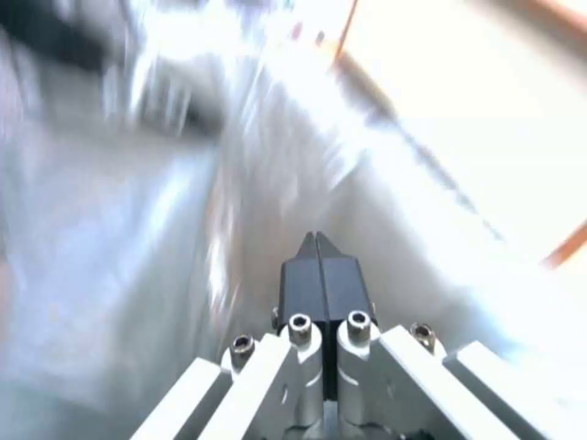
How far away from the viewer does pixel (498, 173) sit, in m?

0.356 metres, roughly.

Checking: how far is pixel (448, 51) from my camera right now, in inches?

Close to 14.8 inches.

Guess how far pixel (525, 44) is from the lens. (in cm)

About 31.4 centimetres from the camera.

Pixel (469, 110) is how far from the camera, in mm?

Around 369 millimetres.

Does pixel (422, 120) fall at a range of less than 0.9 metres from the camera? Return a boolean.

True

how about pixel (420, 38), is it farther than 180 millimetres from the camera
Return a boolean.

True

